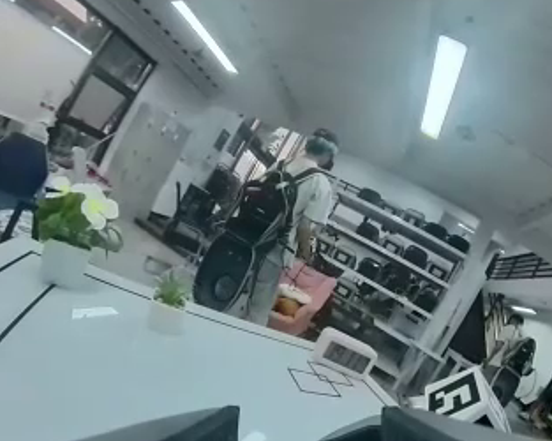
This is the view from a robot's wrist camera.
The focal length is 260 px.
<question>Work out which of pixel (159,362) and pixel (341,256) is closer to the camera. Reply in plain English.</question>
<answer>Of pixel (159,362) and pixel (341,256), nearest the camera position is pixel (159,362).</answer>
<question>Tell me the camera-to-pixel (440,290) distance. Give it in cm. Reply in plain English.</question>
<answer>The depth of pixel (440,290) is 298 cm.</answer>
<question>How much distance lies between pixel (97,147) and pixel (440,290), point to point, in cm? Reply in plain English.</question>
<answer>As the crow flies, pixel (97,147) to pixel (440,290) is 544 cm.</answer>
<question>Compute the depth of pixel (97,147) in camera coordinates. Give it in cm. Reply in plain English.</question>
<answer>From where the picture was taken, pixel (97,147) is about 399 cm away.</answer>
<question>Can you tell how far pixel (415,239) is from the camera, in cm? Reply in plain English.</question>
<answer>The depth of pixel (415,239) is 326 cm.</answer>
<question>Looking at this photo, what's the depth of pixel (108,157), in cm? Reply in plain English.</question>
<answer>Pixel (108,157) appears at a camera distance of 406 cm.</answer>
